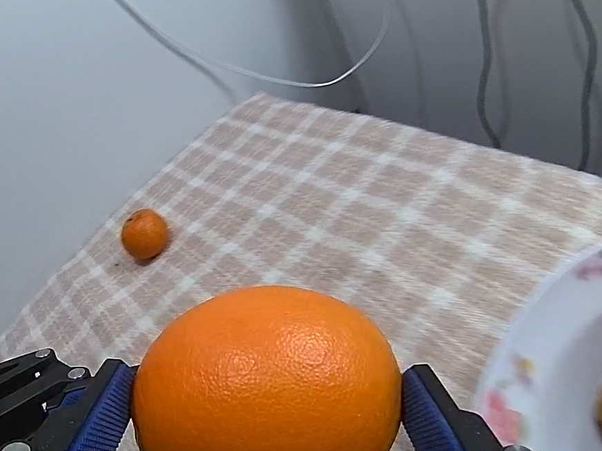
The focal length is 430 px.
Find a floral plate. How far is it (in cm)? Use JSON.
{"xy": [571, 305], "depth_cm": 14.3}
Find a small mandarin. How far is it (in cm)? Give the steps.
Location: (144, 234)
Edge pixels: (127, 252), (163, 216)
Apparent size = √((163 − 127)² + (252 − 216)²) = 51 px
True size ≈ 4.0 cm
Distance from the camera = focal length × true size ÷ apparent size = 430 × 4.0 ÷ 51 = 33.7 cm
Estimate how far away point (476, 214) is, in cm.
22.6
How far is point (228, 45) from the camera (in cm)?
42.0
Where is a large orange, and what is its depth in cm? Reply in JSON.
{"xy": [267, 391], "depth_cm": 9.1}
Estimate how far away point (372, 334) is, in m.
0.106
